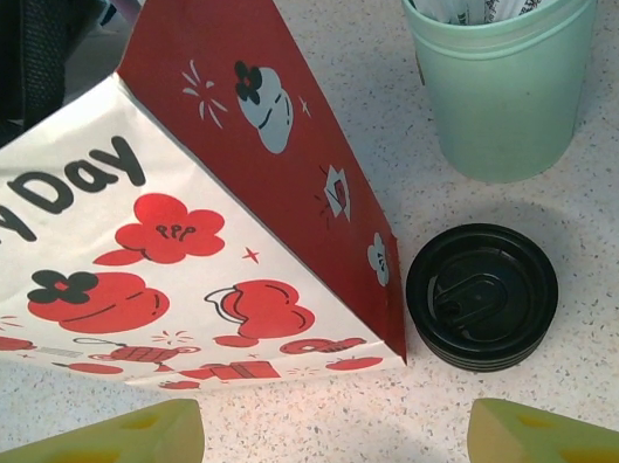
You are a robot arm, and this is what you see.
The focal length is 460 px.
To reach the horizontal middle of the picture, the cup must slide left.
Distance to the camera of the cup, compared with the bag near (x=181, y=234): farther.
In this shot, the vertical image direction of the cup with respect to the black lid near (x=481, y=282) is up.
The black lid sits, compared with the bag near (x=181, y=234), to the right in the photo.
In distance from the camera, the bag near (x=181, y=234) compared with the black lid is closer.
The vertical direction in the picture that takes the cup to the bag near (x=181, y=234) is down.
